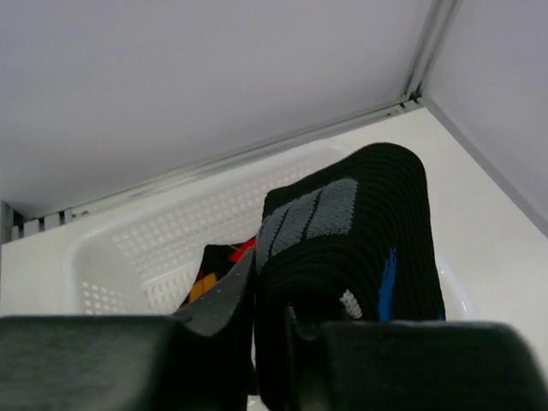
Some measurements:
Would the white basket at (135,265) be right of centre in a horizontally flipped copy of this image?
yes
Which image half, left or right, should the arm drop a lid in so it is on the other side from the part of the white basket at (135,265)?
right
